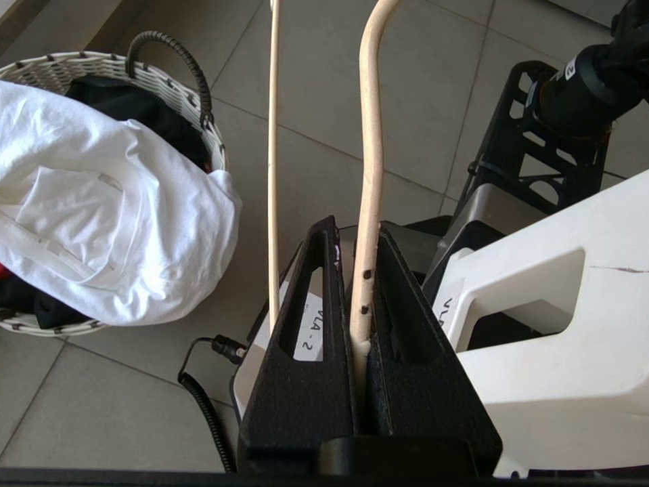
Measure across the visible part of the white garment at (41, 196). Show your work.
Actual size: about 19.5 cm
Endpoints: (13, 272), (78, 102)
Apparent size = sqrt((78 - 13)^2 + (272 - 102)^2) = 182 px
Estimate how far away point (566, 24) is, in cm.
135.5
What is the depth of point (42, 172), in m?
0.44
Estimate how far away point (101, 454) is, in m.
0.73
